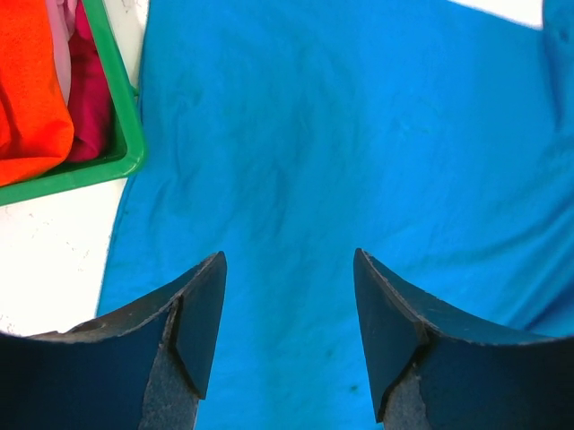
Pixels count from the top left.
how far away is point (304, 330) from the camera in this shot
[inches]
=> about 13.0 in
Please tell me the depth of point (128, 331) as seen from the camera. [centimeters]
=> about 6.7 cm
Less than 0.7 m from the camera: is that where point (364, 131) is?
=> yes
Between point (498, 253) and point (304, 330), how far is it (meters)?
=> about 0.207 m
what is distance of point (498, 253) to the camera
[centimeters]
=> about 34.8 cm
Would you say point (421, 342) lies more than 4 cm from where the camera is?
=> yes
